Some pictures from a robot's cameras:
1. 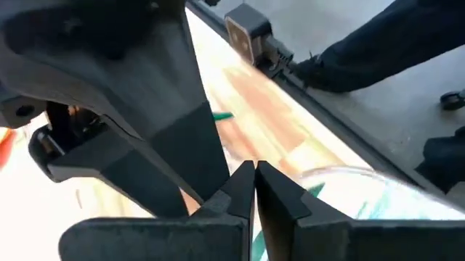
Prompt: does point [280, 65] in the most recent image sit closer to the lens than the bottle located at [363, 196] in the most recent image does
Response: no

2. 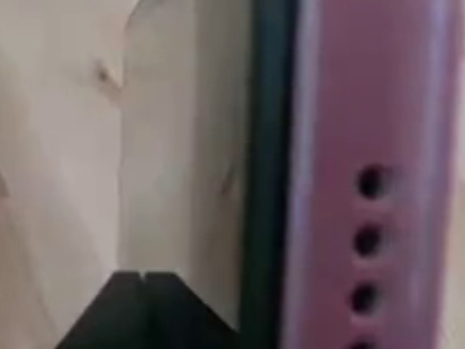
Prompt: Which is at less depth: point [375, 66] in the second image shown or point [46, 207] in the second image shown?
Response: point [375, 66] in the second image shown

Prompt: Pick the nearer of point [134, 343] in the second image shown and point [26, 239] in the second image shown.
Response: point [134, 343] in the second image shown

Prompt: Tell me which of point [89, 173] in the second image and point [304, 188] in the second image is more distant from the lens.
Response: point [89, 173] in the second image

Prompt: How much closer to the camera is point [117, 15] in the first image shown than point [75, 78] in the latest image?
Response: 288 mm

